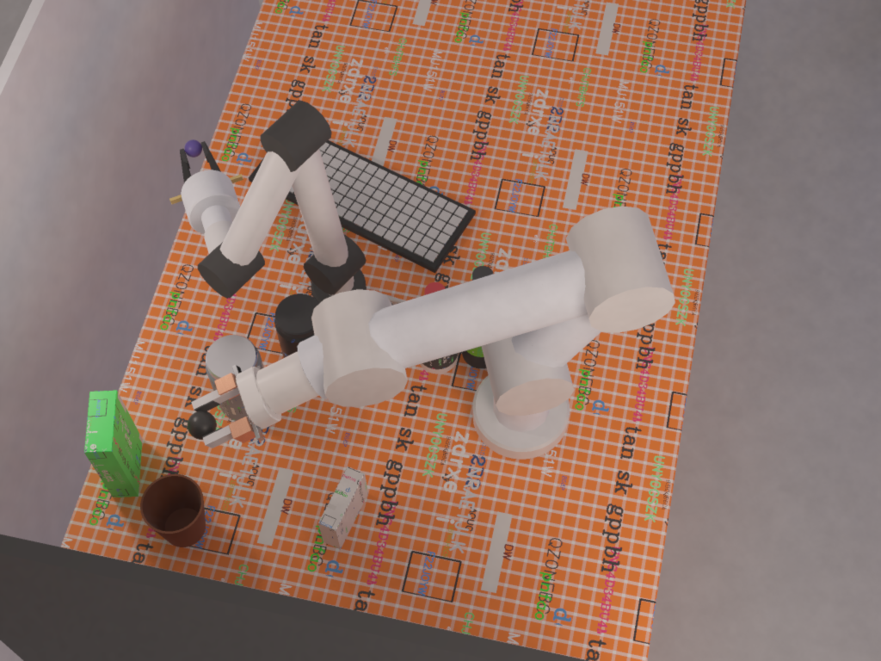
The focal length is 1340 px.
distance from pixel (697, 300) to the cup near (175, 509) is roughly 2.8 ft
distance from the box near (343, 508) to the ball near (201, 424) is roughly 0.8 ft
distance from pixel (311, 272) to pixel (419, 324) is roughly 1.2 ft
